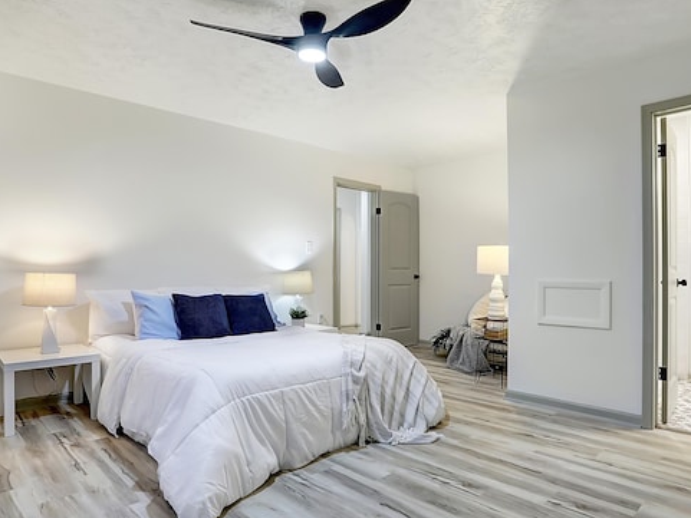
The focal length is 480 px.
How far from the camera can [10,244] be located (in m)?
3.57

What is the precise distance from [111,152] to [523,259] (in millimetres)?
3538

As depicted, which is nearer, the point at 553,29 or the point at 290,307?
the point at 553,29

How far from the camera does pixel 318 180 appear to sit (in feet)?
18.7

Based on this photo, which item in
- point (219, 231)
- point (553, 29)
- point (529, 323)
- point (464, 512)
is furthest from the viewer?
point (219, 231)

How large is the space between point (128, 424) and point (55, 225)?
184cm

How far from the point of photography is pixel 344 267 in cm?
800

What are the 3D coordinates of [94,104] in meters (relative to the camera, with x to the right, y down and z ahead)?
(-2.09, -1.28, 4.01)

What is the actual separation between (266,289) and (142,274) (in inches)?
46.7

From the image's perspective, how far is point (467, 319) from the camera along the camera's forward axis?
5.89 metres

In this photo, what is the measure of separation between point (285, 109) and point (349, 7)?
180cm

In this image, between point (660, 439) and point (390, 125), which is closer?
point (660, 439)

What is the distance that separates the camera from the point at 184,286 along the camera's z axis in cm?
450

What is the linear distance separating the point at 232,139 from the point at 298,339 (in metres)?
2.45

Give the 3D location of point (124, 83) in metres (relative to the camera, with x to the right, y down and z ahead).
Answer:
(-1.73, -1.37, 3.79)

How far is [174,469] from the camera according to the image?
83.2 inches

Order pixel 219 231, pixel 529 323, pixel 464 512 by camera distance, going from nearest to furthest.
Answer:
1. pixel 464 512
2. pixel 529 323
3. pixel 219 231

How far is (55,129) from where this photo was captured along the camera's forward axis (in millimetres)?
3804

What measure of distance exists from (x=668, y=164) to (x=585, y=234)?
726 mm

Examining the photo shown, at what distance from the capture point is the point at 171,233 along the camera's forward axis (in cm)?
446

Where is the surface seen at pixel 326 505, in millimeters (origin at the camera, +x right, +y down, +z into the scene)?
(-85, 1126, 2155)

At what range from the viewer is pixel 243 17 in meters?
2.82

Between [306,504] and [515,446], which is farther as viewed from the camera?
[515,446]
